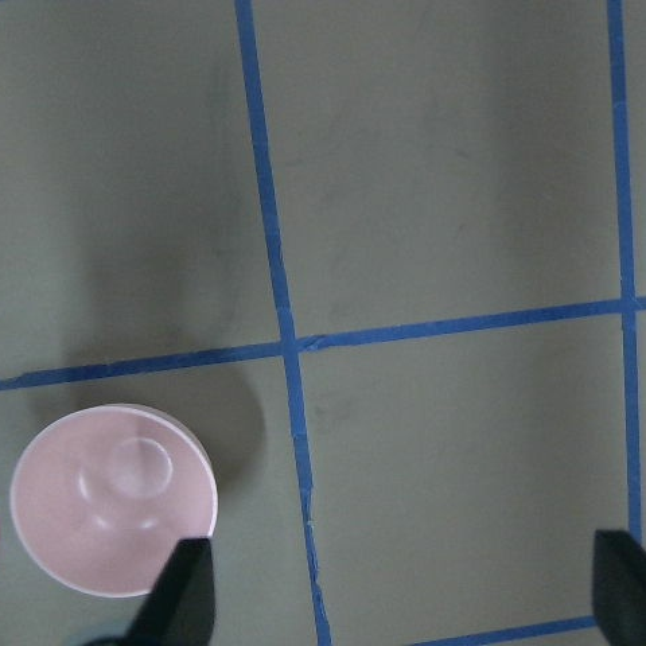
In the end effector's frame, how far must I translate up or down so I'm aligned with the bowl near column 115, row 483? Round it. down by 0.08 m
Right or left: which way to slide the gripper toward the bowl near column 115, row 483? left
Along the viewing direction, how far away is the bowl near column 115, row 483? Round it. approximately 0.42 m
